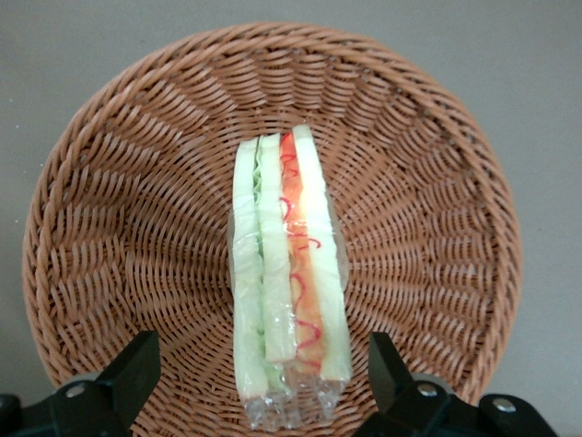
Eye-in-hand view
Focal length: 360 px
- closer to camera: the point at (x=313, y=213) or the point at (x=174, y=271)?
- The point at (x=313, y=213) is closer.
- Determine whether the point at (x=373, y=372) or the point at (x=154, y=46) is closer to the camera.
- The point at (x=373, y=372) is nearer the lens.
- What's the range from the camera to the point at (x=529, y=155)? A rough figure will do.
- The point at (x=529, y=155) sits about 267 millimeters away.
